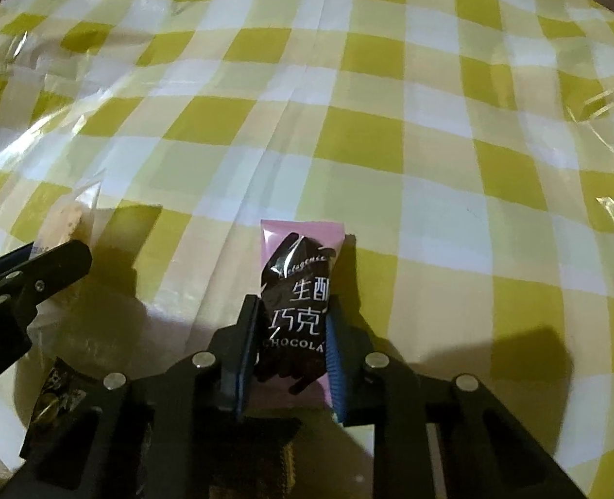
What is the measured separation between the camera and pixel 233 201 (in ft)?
0.522

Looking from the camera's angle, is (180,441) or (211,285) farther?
(211,285)

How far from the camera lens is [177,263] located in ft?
0.466

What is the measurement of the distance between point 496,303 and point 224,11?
1.193 ft

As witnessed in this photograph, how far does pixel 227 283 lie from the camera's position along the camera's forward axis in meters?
0.137

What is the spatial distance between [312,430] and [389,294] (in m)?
0.069

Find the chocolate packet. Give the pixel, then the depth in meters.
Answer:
(298, 309), 0.106 meters

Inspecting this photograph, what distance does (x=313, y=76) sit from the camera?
216 mm

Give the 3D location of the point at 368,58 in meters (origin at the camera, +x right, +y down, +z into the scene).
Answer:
(0.057, -0.167, 0.221)

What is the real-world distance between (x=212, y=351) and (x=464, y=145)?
200mm

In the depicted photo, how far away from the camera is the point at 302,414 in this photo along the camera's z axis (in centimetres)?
10.9

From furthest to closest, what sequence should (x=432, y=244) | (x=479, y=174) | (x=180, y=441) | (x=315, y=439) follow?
(x=479, y=174)
(x=432, y=244)
(x=315, y=439)
(x=180, y=441)

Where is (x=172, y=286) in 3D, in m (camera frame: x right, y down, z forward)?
(-0.066, 0.019, 0.136)

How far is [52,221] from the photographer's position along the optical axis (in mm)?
116

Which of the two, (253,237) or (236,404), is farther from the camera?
(253,237)

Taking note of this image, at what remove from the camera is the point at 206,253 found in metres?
0.144

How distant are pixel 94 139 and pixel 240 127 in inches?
5.29

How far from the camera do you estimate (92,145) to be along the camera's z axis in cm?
19.0
